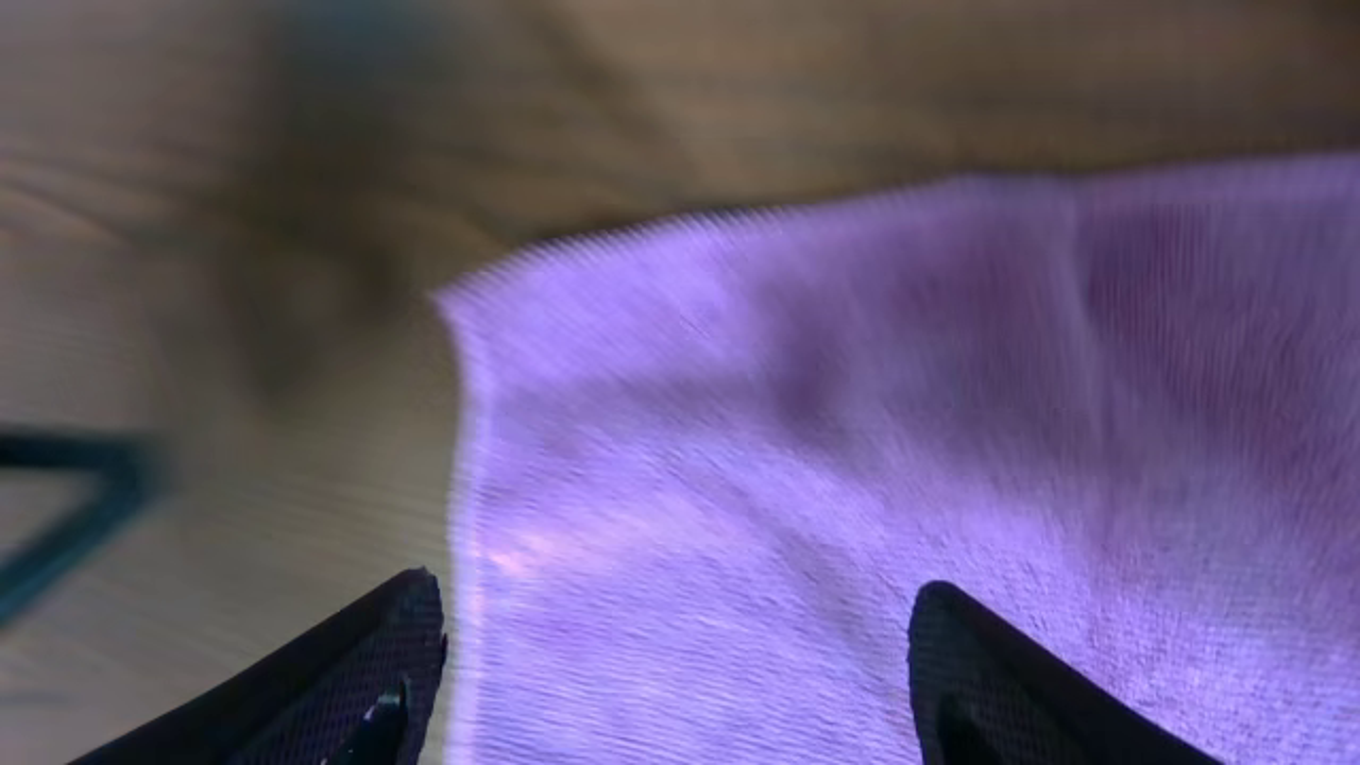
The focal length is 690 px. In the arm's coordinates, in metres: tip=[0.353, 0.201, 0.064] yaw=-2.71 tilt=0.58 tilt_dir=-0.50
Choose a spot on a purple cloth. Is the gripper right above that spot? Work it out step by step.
Purple cloth: at (984, 383)
Where the gripper would land: (791, 533)
Error right in the image: about 0.042 m
Error up in the image: about 0.037 m
Image right, in the arm's axes = (cos(yaw), sin(yaw)) = (cos(-2.71), sin(-2.71)) = (-0.908, -0.418)
Image up, in the arm's axes = (-sin(yaw), cos(yaw)) = (0.418, -0.908)
Move = error right * image right + error up * image up = 0.042 * (-0.908, -0.418) + 0.037 * (0.418, -0.908) = (-0.023, -0.051) m
New position = tip + move = (0.353, 0.201) + (-0.023, -0.051) = (0.330, 0.150) m
Distance to move = sqrt((-0.023)^2 + (-0.051)^2) = 0.056 m
Lined up (within 0.02 m)? 0.056 >= 0.02, so no
